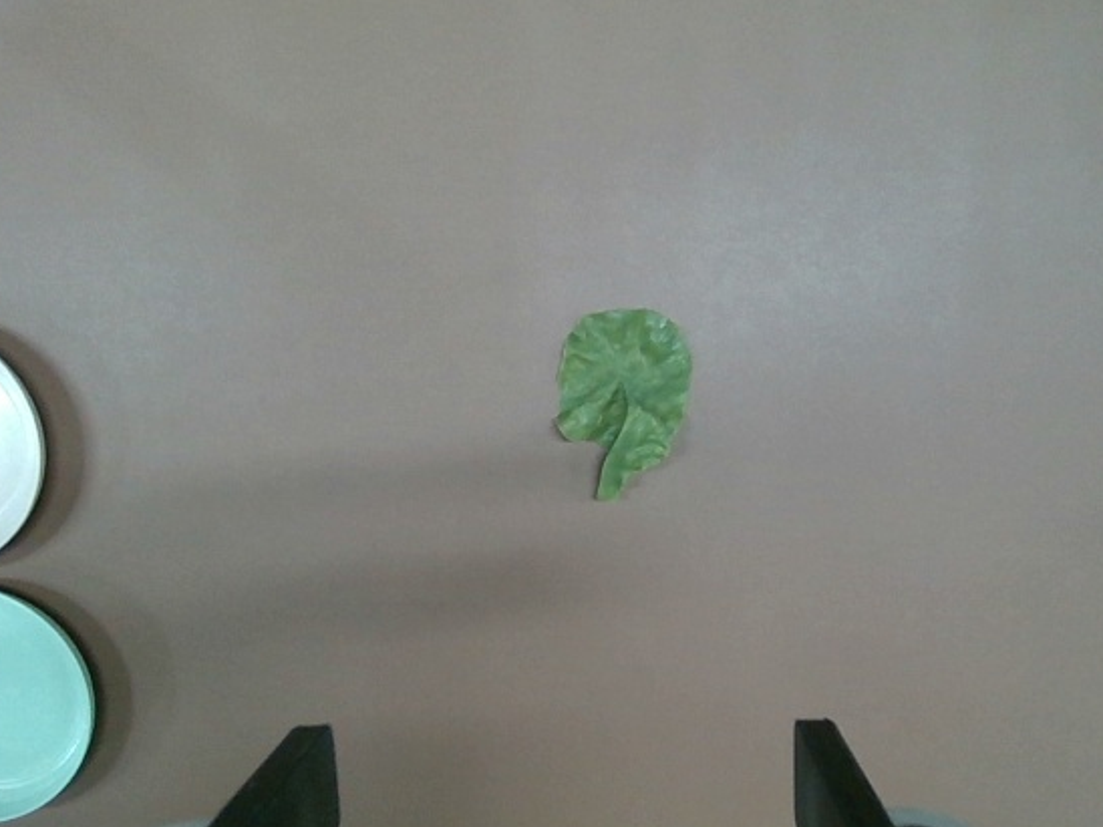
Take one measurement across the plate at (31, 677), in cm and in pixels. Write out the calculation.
Actual span ≈ 16.7 cm
Edges: (32, 606), (32, 811)
Span in the image = 811 − 606 = 205 px
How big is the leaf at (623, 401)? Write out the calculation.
Actual span ≈ 13.9 cm
Edges: (619, 495), (627, 310)
Span in the image = √((627 − 619)² + (495 − 310)²) = 185 px
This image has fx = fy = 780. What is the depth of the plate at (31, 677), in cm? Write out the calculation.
Depth = focal length × actual span / span in the image = 780 × 16.7 / 205 = 63.5 cm
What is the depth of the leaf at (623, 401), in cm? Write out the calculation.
Depth = focal length × actual span / span in the image = 780 × 13.9 / 185 = 58.6 cm
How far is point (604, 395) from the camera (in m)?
0.59
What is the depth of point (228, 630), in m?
0.62
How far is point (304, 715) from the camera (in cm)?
62.8
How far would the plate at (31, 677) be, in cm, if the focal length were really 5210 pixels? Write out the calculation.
Depth = focal length × actual span / span in the image = 5210 × 16.7 / 205 = 424.4 cm
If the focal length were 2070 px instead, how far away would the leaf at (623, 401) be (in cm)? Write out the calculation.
Depth = focal length × actual span / span in the image = 2070 × 13.9 / 185 = 155.5 cm
